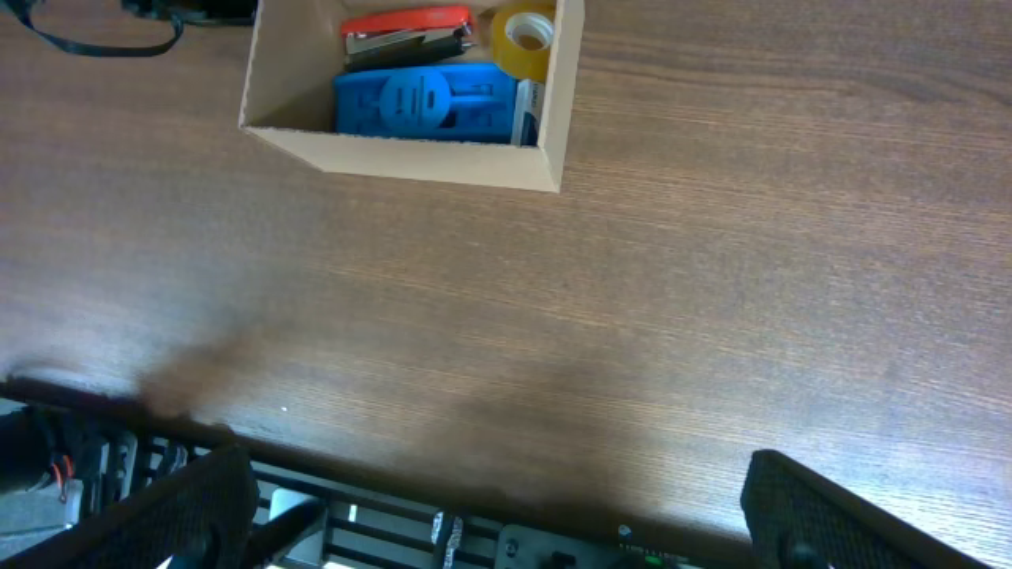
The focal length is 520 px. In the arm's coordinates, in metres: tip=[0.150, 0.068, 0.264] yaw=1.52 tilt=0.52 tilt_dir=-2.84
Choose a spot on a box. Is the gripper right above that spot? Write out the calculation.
Box: pixel (296, 52)
Where the gripper would land: (577, 353)
Error right in the picture ≈ -0.191 m
Error up in the picture ≈ 0.210 m
Picture right, in the arm's axes = (cos(yaw), sin(yaw)) = (cos(1.52), sin(1.52)) = (0.051, 0.999)
Picture up, in the arm's axes = (-sin(yaw), cos(yaw)) = (-0.999, 0.051)
Move = error right × picture right + error up × picture up = -0.191 × (0.051, 0.999) + 0.210 × (-0.999, 0.051) = (-0.220, -0.180) m
New position = tip + move = (0.150, 0.068) + (-0.220, -0.180) = (-0.070, -0.112) m
Distance to move = √((-0.220)² + (-0.180)²) = 0.284 m
Lined up (within 0.02 m)? 0.284 ≥ 0.02, so no
